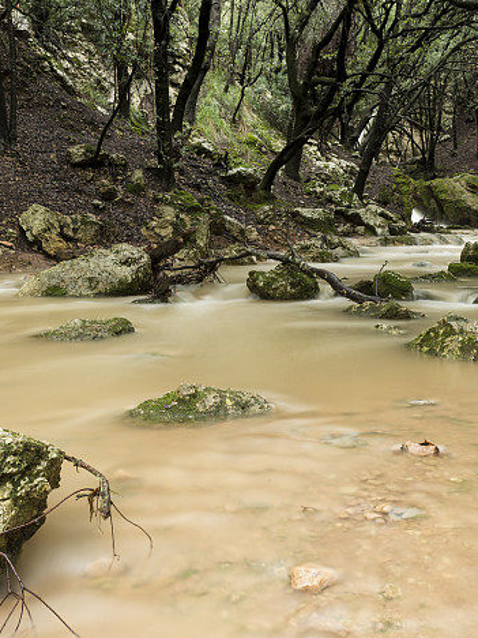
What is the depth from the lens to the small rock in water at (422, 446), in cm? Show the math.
Edge pixels: (396, 448), (443, 449)
Real size across the view ≈ 24.8 cm
Size in pixels = √((443 − 396)² + (449 − 448)²) = 47 px
Focal length ≈ 520 px
Depth = focal length × real size / size in pixels = 520 × 24.8 / 47 = 274.4 cm
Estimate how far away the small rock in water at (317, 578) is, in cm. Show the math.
Edge pixels: (289, 576), (338, 580)
Real size across the view ≈ 16.8 cm
Size in pixels = √((338 − 289)² + (580 − 576)²) = 49 px
Depth = focal length × real size / size in pixels = 520 × 16.8 / 49 = 178.3 cm
